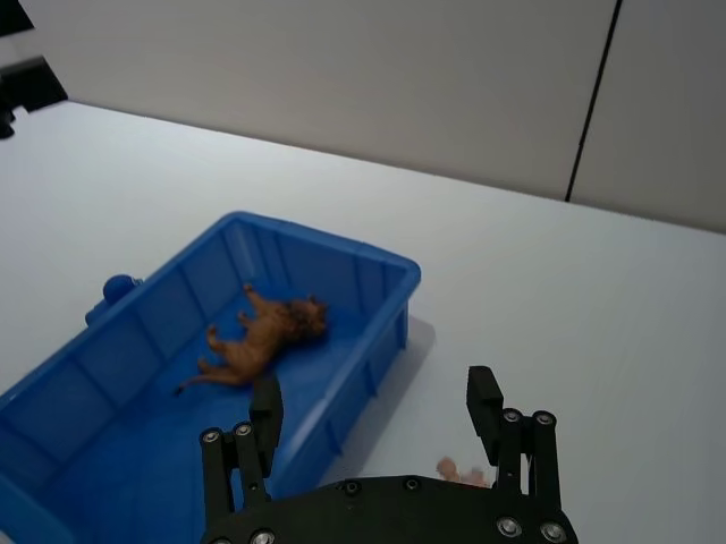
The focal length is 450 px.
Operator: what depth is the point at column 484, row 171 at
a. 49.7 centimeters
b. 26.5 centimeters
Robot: a
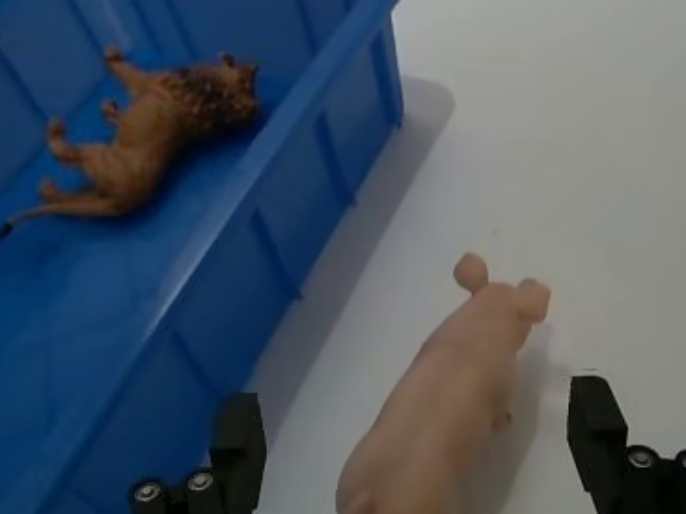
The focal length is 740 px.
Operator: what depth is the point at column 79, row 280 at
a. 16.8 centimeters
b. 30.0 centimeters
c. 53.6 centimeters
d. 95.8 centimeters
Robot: b
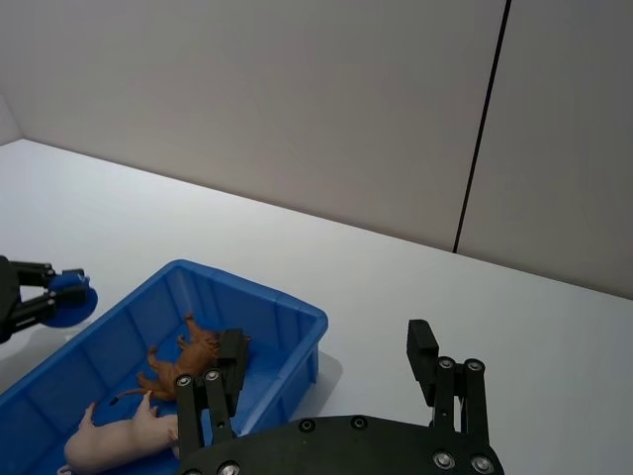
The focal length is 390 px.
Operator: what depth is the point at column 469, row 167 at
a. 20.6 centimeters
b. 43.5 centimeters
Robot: b
